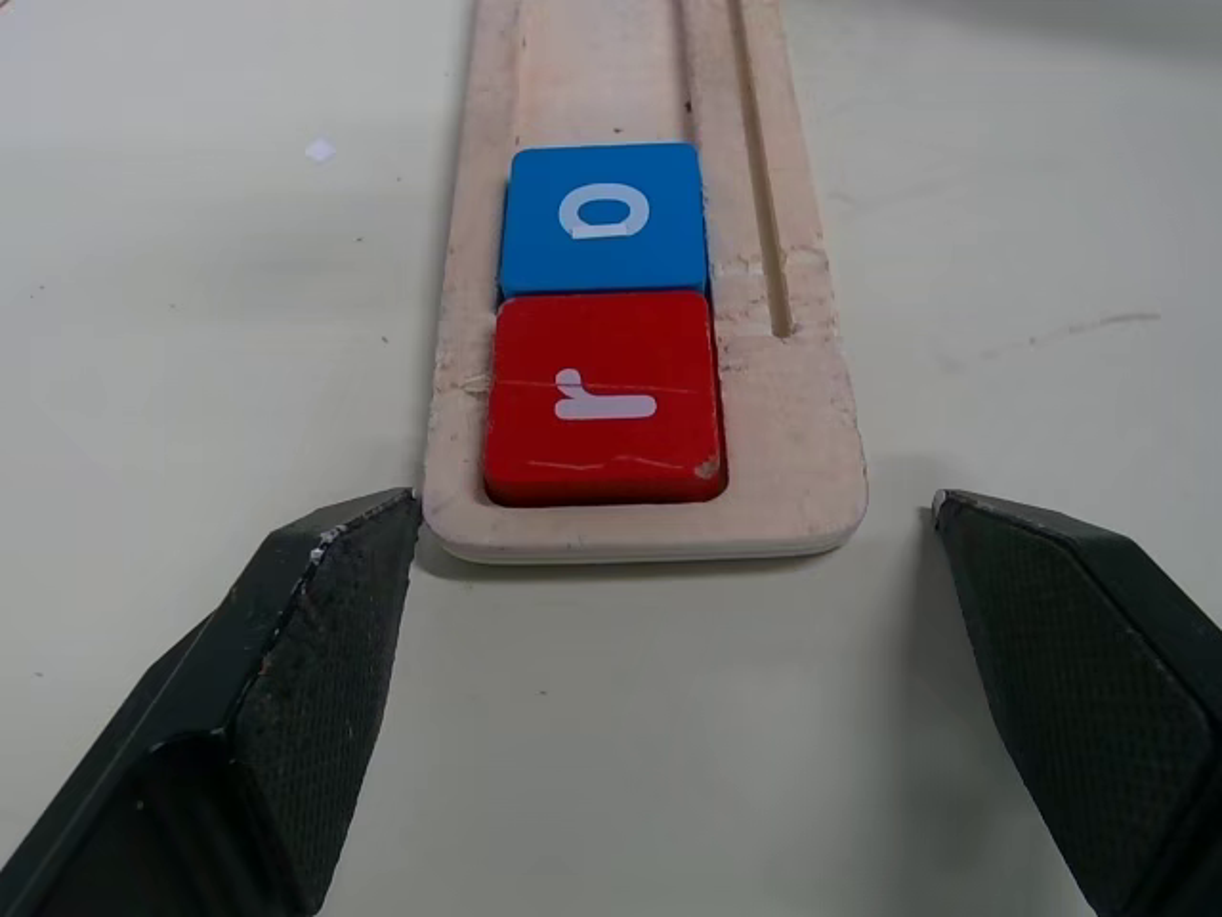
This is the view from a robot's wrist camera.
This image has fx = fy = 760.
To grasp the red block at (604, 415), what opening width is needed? 29 mm.
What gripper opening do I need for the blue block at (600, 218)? 29 mm.
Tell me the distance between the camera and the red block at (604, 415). 96 mm.
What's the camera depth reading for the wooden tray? 140 mm.
